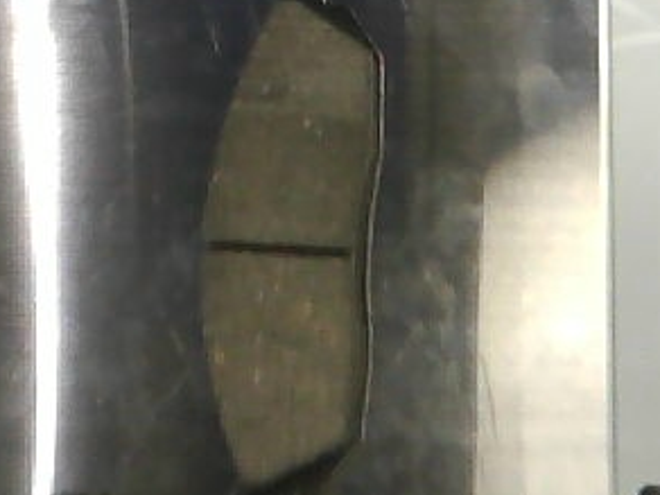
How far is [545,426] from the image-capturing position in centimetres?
23.6

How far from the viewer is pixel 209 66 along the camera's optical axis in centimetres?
25.1

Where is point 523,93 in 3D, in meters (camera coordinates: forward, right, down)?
(0.243, 0.042, -0.033)

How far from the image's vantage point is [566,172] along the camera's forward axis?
0.790 ft

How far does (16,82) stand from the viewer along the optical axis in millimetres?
253

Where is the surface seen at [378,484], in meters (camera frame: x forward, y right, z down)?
(0.237, 0.010, 0.051)

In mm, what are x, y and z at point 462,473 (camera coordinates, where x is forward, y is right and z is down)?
(236, 28, 48)

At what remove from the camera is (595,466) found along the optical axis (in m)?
0.24

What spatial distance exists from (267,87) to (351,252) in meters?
0.04

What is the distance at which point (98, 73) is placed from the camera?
9.94 inches

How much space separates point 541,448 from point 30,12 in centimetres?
14.8

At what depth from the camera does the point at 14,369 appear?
0.25 m

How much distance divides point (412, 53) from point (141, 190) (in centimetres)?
6.7

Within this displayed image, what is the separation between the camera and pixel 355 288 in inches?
9.23

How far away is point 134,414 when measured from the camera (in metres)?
0.24

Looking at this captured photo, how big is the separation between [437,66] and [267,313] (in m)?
0.07

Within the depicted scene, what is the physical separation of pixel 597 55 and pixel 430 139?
0.134 feet
